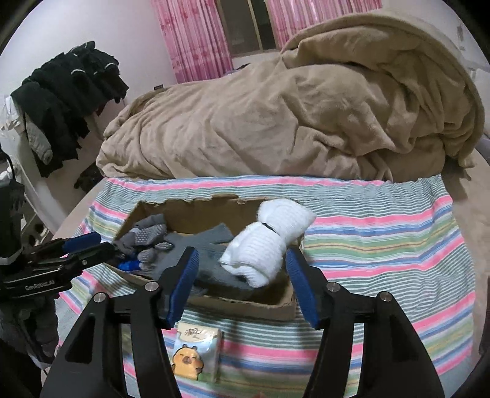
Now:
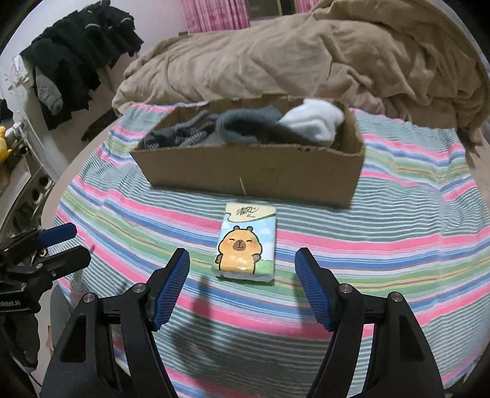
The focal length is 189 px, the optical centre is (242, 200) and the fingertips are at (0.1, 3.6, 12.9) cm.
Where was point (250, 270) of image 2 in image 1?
[194, 378]
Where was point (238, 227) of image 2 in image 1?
[186, 345]
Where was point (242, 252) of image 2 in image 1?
[189, 365]
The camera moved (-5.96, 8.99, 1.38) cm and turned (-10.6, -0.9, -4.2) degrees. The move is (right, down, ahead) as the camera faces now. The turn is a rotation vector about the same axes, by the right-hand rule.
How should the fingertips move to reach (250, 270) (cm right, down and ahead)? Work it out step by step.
In image 1: (194, 378)
Lens distortion: too large to triangulate
Depth ≈ 12.8 cm
Right of the camera ≈ 0.6 cm
Down from the camera ≈ 4.9 cm
Offset = (right, down, depth) - fingertips = (0.6, 4.9, 12.8) - (0.1, 3.6, 12.9) = (0.5, 1.3, -0.1) cm
Would the fingertips close on that exact spot? maybe
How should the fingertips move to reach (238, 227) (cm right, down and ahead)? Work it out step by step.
In image 1: (186, 345)
Lens distortion: too large to triangulate
Depth ≈ 15.1 cm
Right of the camera = (x - centre x) × depth / focal length = (238 - 242) × 15.1 / 189 = -0.3 cm
Down from the camera = (y - centre y) × depth / focal length = (227 - 200) × 15.1 / 189 = 2.2 cm
Offset = (right, down, depth) - fingertips = (-0.3, 2.2, 15.1) - (0.1, 3.6, 12.9) = (-0.4, -1.4, 2.2) cm
Would the fingertips close on that exact spot? no
